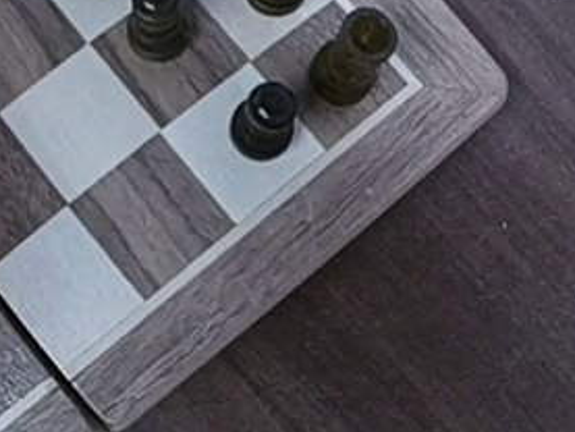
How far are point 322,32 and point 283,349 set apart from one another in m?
0.089

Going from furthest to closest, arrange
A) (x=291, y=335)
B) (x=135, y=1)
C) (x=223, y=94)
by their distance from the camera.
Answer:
(x=291, y=335) → (x=223, y=94) → (x=135, y=1)

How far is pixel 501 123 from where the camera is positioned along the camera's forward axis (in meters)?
0.217

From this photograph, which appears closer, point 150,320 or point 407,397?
point 150,320

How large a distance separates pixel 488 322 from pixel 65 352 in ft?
0.407

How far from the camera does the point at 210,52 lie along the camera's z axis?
0.589 ft

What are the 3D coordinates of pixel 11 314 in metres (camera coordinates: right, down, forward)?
(-0.069, 0.025, 0.167)

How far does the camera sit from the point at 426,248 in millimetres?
209

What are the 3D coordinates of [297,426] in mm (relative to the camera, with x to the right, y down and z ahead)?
(3, 61, 197)

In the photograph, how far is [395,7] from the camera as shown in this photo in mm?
189

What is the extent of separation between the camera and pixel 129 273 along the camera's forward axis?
0.170m

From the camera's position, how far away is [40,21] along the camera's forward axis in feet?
0.569

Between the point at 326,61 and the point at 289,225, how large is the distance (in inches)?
1.65

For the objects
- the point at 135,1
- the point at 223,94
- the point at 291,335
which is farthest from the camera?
the point at 291,335

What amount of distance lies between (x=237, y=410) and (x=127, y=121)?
0.282 ft

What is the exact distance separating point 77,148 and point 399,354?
0.108m

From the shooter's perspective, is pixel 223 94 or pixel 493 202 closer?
pixel 223 94

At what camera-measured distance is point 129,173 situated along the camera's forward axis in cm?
17.3

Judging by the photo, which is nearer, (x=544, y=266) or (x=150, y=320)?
(x=150, y=320)

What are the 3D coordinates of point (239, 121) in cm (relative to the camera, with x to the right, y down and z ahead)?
(-1.1, -2.3, 16.9)

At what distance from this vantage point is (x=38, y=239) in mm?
167

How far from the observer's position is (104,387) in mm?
165

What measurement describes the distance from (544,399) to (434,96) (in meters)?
0.102
